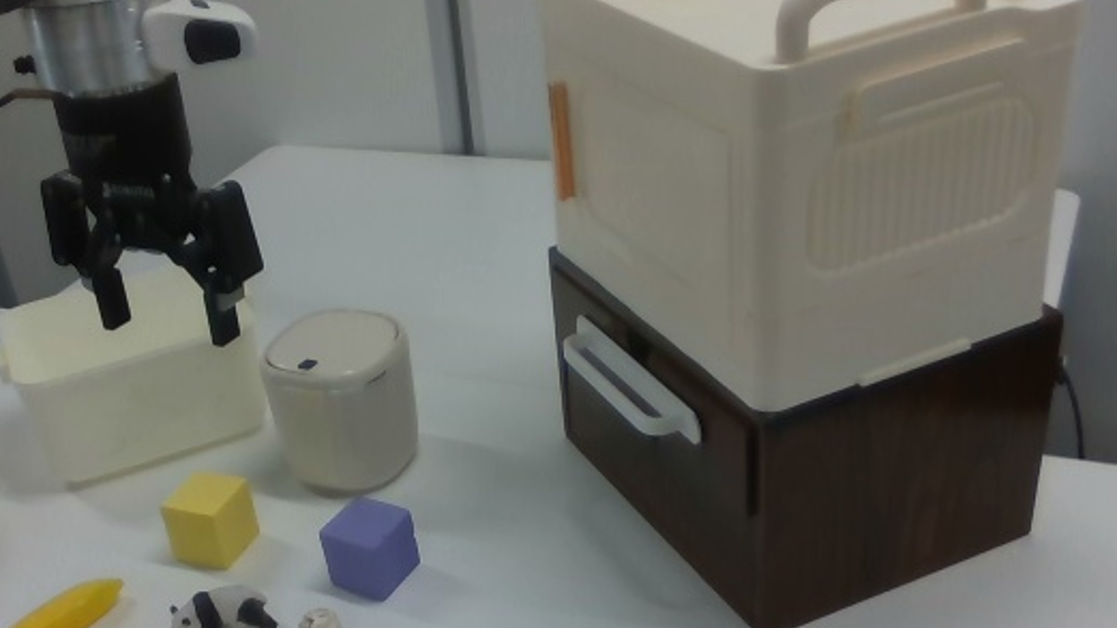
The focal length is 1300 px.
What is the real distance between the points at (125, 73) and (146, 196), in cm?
8.2
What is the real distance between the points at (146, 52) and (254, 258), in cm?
13.5
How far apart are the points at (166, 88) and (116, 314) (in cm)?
16.6
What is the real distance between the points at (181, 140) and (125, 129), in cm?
3.9
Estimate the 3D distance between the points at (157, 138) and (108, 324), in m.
0.15
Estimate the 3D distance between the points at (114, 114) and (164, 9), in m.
0.07
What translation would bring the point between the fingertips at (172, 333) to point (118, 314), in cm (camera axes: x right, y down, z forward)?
-3.9, -1.4, 1.6
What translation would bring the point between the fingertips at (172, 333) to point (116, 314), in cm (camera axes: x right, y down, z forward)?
-4.0, -1.4, 1.4
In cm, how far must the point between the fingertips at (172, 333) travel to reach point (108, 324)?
4.6
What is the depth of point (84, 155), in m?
0.77
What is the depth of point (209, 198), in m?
0.77
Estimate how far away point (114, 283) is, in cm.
86.4
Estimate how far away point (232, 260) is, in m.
0.78
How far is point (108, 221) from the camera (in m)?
0.81
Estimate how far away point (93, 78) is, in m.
0.73
